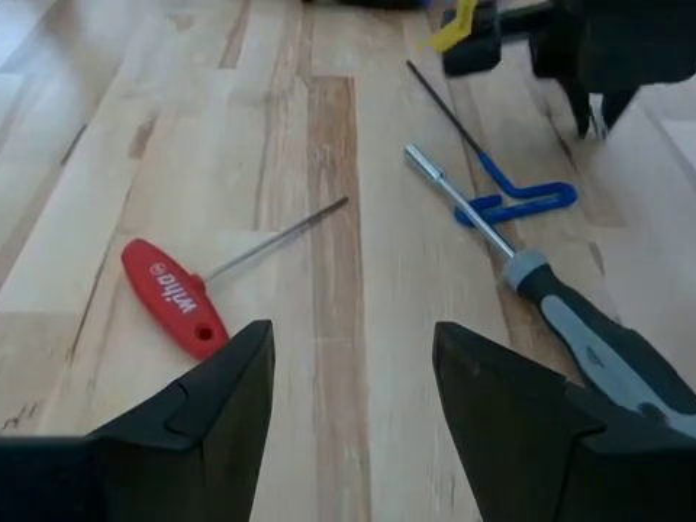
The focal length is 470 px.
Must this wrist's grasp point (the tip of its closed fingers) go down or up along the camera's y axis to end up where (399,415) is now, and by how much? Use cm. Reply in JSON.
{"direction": "down", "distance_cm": 4.5}

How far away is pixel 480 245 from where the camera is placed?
257 millimetres

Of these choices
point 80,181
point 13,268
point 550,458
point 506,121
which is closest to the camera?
point 550,458

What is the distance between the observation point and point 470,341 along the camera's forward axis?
93 millimetres

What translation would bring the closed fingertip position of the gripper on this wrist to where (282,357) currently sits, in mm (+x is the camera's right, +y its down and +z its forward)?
(-32, 24, 96)

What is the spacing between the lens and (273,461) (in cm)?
17.8

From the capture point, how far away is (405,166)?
29.4 centimetres

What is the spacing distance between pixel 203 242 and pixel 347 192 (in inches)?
3.46

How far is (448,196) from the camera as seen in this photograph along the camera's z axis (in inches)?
11.03

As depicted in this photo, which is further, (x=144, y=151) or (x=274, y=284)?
(x=144, y=151)

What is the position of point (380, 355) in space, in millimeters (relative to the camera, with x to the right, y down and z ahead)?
(14, 42, 211)

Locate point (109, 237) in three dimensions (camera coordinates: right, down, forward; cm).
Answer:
(-12.7, -1.3, 23.9)

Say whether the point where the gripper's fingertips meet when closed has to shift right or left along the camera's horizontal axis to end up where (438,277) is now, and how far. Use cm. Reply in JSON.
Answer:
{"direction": "right", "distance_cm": 4.3}

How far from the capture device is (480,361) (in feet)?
0.272

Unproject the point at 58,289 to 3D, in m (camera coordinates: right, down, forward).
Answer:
(-0.141, 0.014, 0.217)

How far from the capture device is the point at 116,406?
0.185 meters

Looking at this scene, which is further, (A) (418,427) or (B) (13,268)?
(B) (13,268)

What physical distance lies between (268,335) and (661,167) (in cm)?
31.8

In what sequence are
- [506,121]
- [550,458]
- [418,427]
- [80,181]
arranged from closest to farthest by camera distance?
[550,458]
[418,427]
[80,181]
[506,121]

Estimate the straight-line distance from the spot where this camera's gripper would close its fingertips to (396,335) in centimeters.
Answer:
11.1

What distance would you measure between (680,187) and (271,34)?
314mm

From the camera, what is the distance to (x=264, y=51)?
36.5 centimetres

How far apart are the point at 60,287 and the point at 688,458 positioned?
0.244 m

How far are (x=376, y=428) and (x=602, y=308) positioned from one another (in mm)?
131

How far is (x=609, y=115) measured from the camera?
1.049ft

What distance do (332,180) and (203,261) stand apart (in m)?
0.093

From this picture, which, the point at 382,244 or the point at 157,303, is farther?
the point at 382,244
